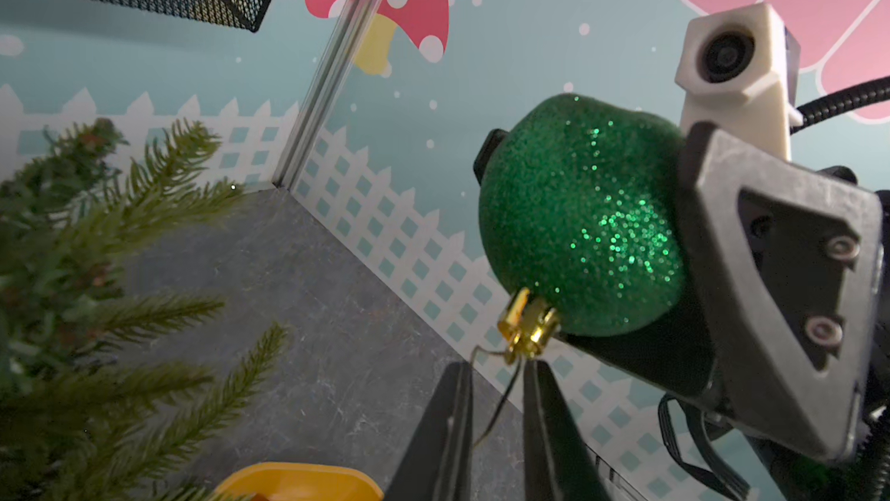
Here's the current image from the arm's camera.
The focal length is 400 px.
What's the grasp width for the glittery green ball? 4.1 centimetres
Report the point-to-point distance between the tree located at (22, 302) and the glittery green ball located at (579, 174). 12.8 centimetres
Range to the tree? 9.0 centimetres
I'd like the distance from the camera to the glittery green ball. 7.7 centimetres
